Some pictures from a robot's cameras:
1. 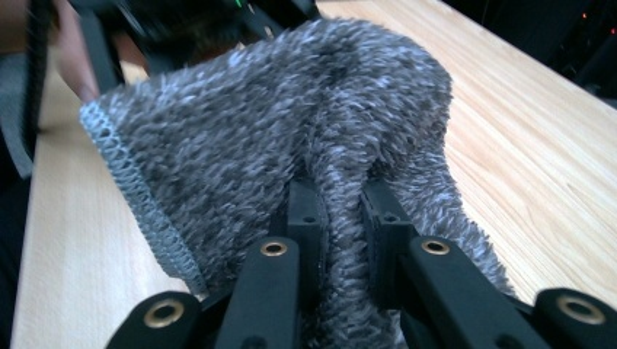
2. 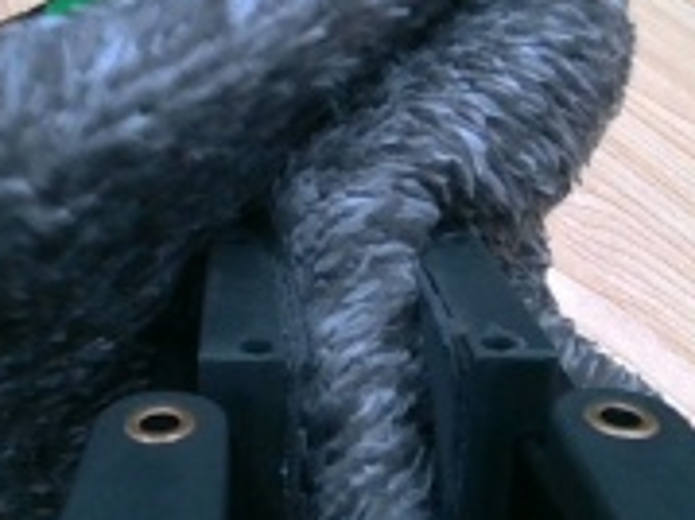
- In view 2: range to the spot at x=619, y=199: 0.283 m
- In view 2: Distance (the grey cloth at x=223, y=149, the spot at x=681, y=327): 0.197 m
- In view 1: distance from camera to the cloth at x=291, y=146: 0.091 m
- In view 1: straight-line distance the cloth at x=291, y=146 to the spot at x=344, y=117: 0.017 m
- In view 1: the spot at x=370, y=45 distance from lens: 0.091 m
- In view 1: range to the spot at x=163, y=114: 0.073 m
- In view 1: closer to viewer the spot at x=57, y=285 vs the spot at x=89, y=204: The spot at x=57, y=285
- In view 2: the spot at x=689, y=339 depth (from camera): 0.245 m
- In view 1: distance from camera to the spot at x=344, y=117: 0.090 m
